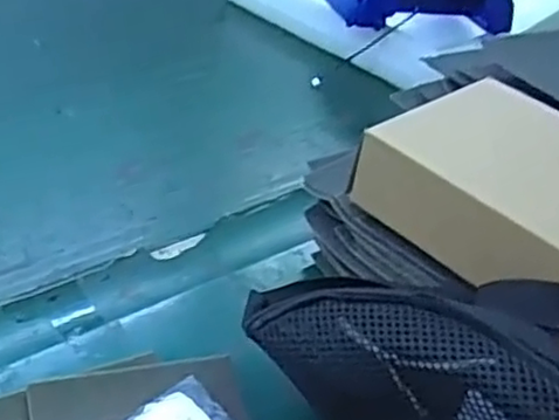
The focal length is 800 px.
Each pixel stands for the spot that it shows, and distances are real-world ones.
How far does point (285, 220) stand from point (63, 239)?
0.542 feet

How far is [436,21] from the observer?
2.988 ft

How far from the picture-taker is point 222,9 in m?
0.898

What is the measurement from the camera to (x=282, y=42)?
86.9cm

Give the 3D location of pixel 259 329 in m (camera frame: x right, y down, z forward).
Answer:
(-0.011, 0.064, 0.419)

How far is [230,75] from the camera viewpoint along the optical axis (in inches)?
33.61

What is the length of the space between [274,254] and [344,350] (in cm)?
17.7

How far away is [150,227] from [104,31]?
0.369m

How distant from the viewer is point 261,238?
23.04 inches

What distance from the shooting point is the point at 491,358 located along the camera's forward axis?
14.51 inches

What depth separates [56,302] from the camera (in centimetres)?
50.8

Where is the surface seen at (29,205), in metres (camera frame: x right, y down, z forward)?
(-0.195, -0.004, 0.612)

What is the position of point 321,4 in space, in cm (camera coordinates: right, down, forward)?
(3.9, -20.0, 82.0)

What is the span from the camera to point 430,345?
1.266ft

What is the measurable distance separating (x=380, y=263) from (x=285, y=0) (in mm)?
398

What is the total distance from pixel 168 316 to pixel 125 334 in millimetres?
32

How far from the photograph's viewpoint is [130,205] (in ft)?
2.035

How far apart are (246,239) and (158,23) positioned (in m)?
0.398
